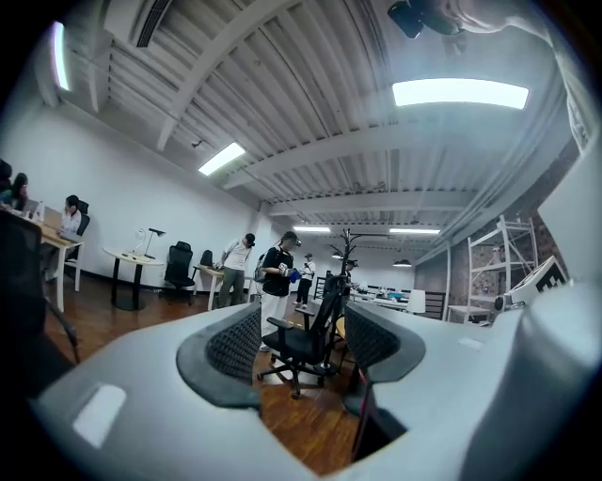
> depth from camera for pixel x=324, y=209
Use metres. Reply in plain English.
Pixel x=324, y=209 has a depth from the camera of 3.24 m.
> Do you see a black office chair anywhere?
Yep
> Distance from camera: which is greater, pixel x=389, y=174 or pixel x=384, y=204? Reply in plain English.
Looking at pixel x=389, y=174 and pixel x=384, y=204, the one further back is pixel x=384, y=204.
